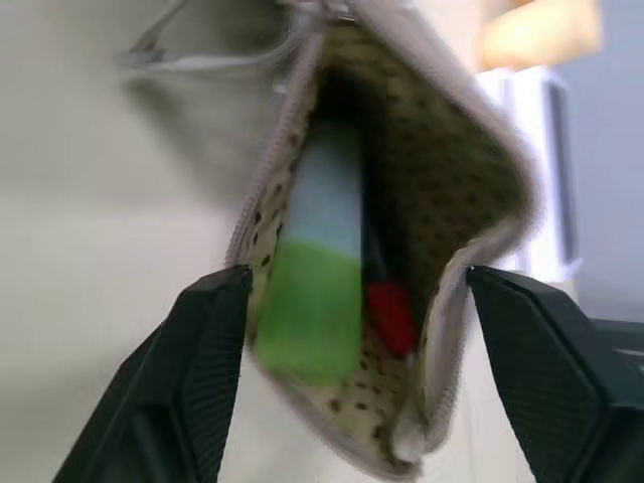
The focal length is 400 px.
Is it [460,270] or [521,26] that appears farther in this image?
[521,26]

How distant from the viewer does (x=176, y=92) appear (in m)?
0.14

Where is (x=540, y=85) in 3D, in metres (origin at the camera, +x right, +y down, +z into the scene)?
(0.188, -0.131, 0.330)

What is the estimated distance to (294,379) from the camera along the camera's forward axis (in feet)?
0.38

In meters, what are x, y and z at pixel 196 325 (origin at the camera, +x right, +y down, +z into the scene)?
(-0.020, 0.014, 0.068)

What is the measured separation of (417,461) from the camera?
104 millimetres

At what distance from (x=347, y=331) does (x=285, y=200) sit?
0.05 m

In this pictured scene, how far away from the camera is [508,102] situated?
0.34 m

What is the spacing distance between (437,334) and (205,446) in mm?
60

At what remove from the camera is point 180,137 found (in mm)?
139

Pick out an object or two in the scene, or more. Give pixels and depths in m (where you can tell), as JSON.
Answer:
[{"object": "highlighter", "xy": [311, 293], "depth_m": 0.122}, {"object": "red marker", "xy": [387, 307]}]

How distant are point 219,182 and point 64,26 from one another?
6.5cm

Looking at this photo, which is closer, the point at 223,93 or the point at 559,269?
the point at 223,93

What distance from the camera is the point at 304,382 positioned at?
0.12 m

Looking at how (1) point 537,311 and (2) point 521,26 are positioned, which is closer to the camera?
(1) point 537,311

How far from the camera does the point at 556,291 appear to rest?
0.251 ft

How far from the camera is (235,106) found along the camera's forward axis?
0.15 meters

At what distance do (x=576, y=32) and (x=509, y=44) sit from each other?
0.167ft
